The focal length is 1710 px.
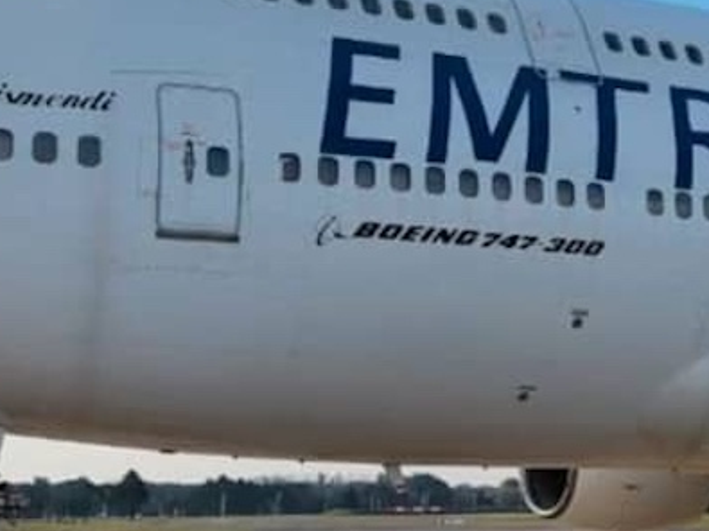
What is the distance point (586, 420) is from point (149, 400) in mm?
3218

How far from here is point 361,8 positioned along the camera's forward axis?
1161cm

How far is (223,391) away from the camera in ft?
35.7

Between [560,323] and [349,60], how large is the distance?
2.29 meters

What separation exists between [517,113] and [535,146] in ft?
0.84

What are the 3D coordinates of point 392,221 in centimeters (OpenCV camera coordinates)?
(25, -28, 1103)

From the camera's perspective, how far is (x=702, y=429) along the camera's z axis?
40.9ft

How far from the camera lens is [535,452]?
12.5 m

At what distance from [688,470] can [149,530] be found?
5075cm

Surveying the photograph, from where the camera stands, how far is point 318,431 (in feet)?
37.7

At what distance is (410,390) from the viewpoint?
37.4 feet

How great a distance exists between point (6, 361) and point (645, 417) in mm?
4576

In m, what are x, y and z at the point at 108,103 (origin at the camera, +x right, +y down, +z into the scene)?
(-1.47, -0.98, 10.49)

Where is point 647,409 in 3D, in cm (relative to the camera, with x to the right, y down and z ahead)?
(211, 104, 1219)

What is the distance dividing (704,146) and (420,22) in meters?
2.32

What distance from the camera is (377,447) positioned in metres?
11.9

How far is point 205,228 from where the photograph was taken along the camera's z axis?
10.5 meters

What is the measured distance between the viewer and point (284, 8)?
37.2ft
